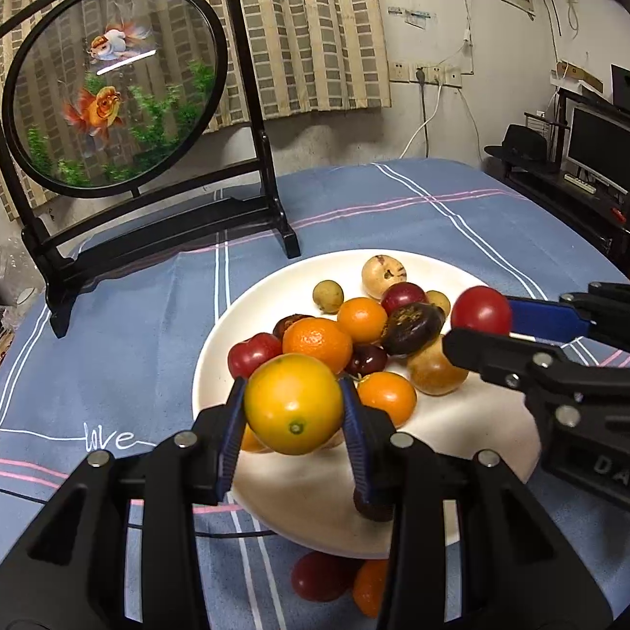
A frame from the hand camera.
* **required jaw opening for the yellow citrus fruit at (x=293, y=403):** 3.4 cm
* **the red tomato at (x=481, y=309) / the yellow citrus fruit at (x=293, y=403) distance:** 8.4 cm
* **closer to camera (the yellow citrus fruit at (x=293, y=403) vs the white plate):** the yellow citrus fruit
